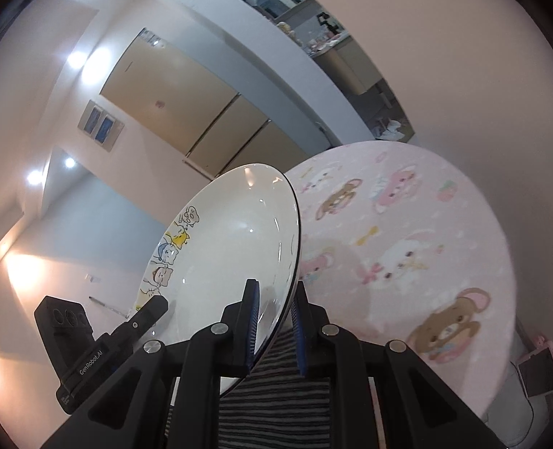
Q: Does point (242, 163) lie farther from the camera than point (286, 201)? Return a boolean.
A: true
Q: If I'm looking through this camera, how far away is point (166, 141)? Reply in plain English.
A: Seen from the camera, point (166, 141) lies at a depth of 120.9 centimetres.
Q: How far from the camera would you say point (238, 109) is? Reply in plain English.
A: Along the camera's viewing axis, point (238, 109) is 117.5 centimetres out.
